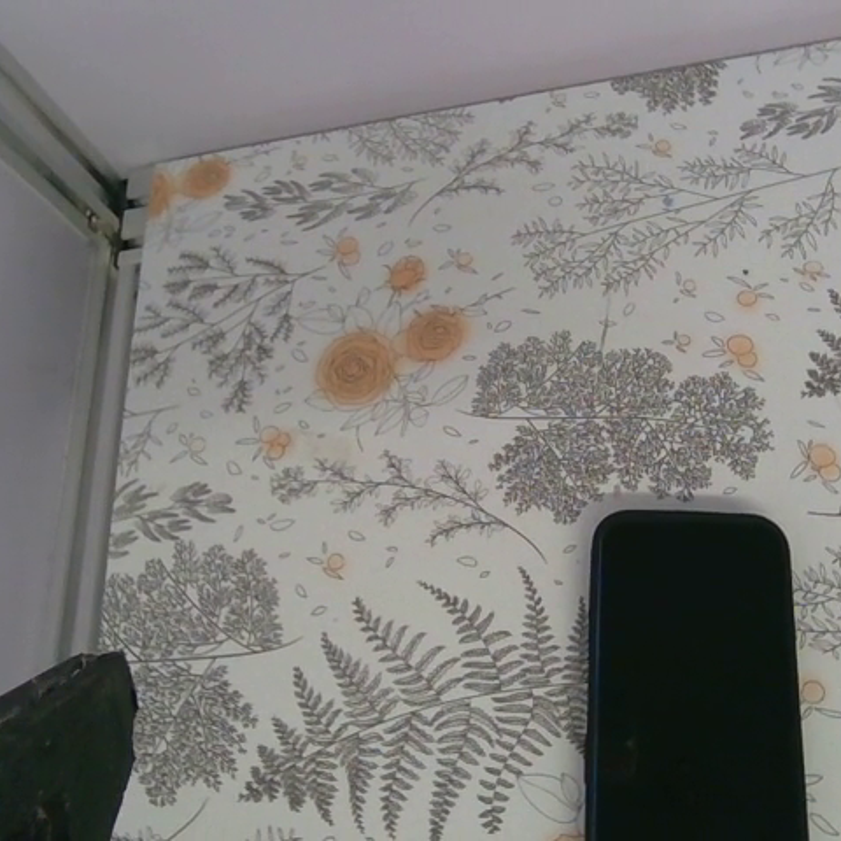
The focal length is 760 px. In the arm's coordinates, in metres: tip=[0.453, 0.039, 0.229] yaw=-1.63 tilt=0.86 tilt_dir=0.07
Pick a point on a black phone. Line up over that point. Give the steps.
Black phone: pixel (696, 710)
Where the gripper would land: (573, 730)
Error right in the picture ≈ 0.046 m
Error up in the picture ≈ 0.007 m
Picture right, in the arm's axes = (cos(yaw), sin(yaw)) = (cos(-1.63), sin(-1.63)) = (-0.059, -0.998)
Picture up, in the arm's axes = (-sin(yaw), cos(yaw)) = (0.998, -0.059)
Move = error right × picture right + error up × picture up = 0.046 × (-0.059, -0.998) + 0.007 × (0.998, -0.059) = (0.004, -0.046) m
Goal = tip + move = (0.453, 0.039) + (0.004, -0.046) = (0.457, -0.007) m
Length of the move = √(0.004² + (-0.046)²) = 0.046 m
Lined up already (within 0.02 m)? 0.046 ≥ 0.02, so no
